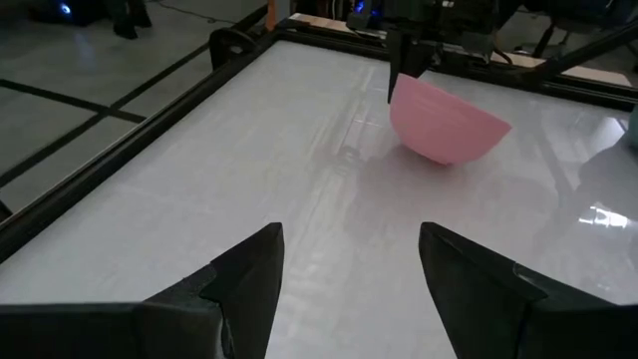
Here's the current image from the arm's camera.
The pink bowl at x=449, y=130 is at a depth of 35.0 cm.
In reality, the pink bowl at x=449, y=130 is 7.7 cm wide.
